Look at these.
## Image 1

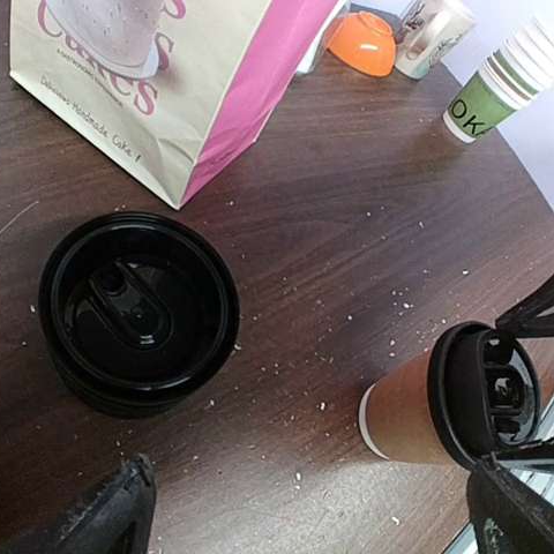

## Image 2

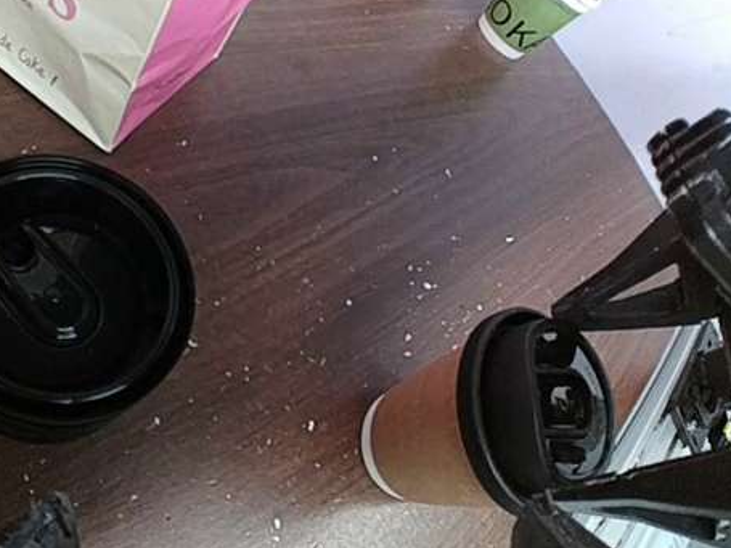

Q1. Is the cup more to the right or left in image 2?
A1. right

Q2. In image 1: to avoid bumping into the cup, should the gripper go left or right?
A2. left

